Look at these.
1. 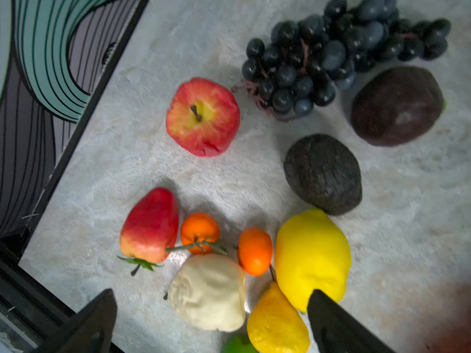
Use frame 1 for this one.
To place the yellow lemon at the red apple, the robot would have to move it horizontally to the left in the image.
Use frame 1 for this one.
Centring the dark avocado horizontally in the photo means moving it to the left.
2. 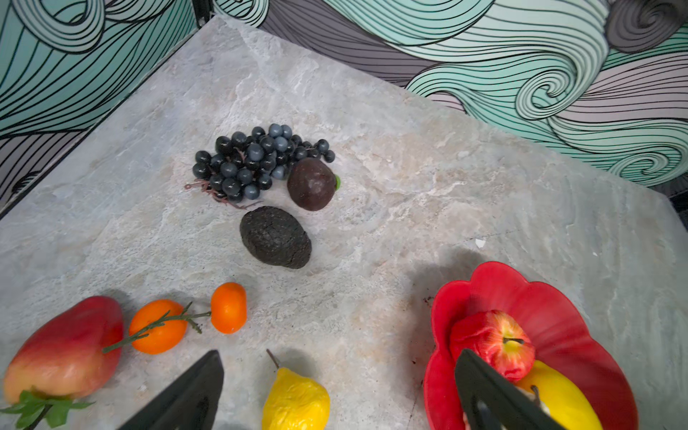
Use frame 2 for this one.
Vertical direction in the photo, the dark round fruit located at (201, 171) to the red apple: down.
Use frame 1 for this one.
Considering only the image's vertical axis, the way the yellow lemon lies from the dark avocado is down.
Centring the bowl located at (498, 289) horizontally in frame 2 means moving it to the left.
